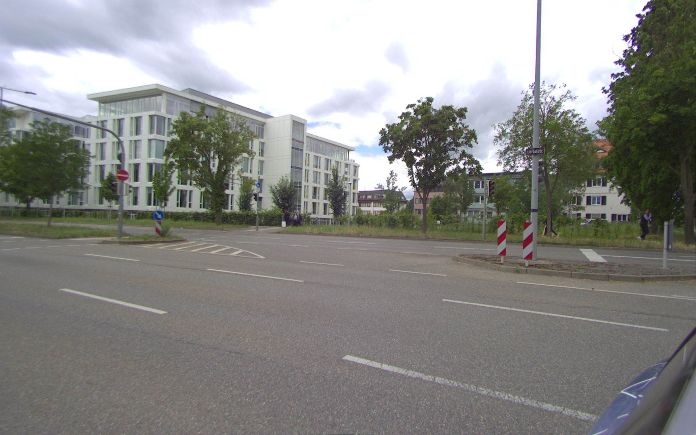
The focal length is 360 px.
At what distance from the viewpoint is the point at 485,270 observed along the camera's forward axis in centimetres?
960

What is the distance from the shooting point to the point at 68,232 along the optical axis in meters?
19.3

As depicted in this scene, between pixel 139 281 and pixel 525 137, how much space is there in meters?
18.6

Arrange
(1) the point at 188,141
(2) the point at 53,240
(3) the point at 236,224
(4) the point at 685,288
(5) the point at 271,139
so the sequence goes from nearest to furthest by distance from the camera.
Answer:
(4) the point at 685,288 < (2) the point at 53,240 < (1) the point at 188,141 < (3) the point at 236,224 < (5) the point at 271,139

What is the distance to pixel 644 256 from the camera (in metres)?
13.2

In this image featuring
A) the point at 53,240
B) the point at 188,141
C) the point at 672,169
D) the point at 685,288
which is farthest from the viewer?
the point at 188,141

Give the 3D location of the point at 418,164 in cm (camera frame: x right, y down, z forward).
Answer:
(472, -299, 2274)

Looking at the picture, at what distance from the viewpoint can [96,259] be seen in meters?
10.5

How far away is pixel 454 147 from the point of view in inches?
902

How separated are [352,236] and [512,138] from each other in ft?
34.5

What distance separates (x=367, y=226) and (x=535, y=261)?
16872 mm

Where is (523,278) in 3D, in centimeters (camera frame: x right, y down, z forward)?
(415, 146, 831)

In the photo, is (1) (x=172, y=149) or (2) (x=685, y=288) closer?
(2) (x=685, y=288)

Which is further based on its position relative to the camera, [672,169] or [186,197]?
[186,197]

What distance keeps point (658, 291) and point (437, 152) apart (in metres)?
16.7

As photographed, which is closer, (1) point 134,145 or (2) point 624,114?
(2) point 624,114

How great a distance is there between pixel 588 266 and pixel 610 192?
66.0m

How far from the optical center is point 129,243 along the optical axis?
52.4ft

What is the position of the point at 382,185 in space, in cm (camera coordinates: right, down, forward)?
(410, -288, 3791)

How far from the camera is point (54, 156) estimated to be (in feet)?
71.5

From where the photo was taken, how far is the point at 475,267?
33.5 ft

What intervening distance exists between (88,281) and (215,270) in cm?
250

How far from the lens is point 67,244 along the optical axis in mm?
15188
